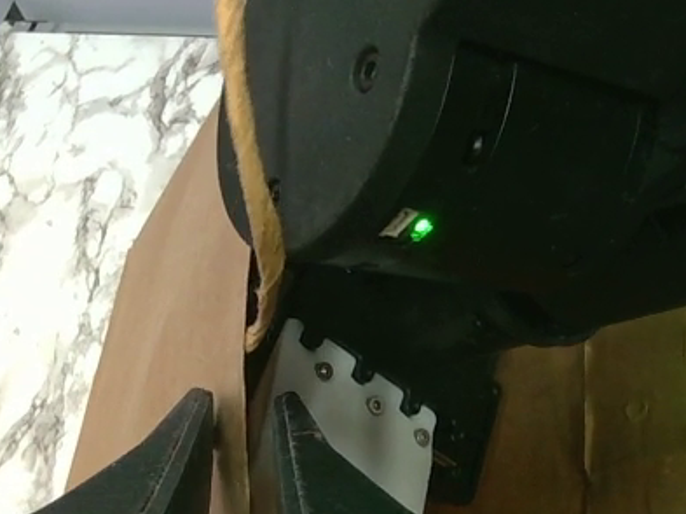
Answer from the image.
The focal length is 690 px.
2000 mm — is pixel 147,14 closer than that to the camera? Yes or no? Answer: Yes
I'd like to know the distance between pixel 103,123 and pixel 147,14. Answer: 163 mm
Who is nearer to the camera, pixel 128,464 or pixel 103,123? Answer: Pixel 128,464
What's the depth to pixel 259,240? Answer: 117 mm
Is pixel 229,166 or is pixel 42,327 the farther one from the camera? Answer: Pixel 42,327
Please determine how far apart pixel 229,166 and pixel 259,240 are. Answer: 22 mm
